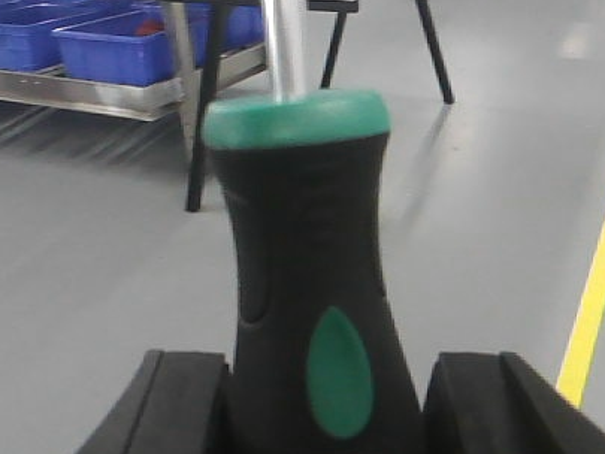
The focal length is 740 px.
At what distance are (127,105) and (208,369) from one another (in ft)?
7.432

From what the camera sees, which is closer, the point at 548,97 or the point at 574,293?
the point at 574,293

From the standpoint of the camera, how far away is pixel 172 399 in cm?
10.3

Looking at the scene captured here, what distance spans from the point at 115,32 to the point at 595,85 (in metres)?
1.838

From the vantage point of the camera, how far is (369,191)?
0.335 ft

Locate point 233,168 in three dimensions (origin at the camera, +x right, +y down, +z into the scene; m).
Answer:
(-0.009, -0.008, 0.096)

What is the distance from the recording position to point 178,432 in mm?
97

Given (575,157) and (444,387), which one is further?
(575,157)

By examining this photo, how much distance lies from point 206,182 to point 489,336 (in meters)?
1.109

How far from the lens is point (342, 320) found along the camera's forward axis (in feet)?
0.328

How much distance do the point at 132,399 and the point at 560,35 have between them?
366.8 centimetres

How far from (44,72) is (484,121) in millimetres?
1538

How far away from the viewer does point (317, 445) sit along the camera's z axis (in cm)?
9.9

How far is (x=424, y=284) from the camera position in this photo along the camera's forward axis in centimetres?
189.1

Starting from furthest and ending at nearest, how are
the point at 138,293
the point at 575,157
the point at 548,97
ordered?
the point at 548,97 > the point at 575,157 > the point at 138,293

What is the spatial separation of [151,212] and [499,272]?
1.081m

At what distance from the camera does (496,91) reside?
290.8 centimetres

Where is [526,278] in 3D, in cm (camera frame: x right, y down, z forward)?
(57.5, 13.3, 188.1)

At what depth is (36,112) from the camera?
309.2 cm

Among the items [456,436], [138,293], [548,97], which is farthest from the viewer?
[548,97]

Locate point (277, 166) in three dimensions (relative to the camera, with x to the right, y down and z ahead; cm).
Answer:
(-0.3, -0.8, 9.4)

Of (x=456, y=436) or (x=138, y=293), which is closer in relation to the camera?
(x=456, y=436)

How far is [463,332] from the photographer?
1.728 metres
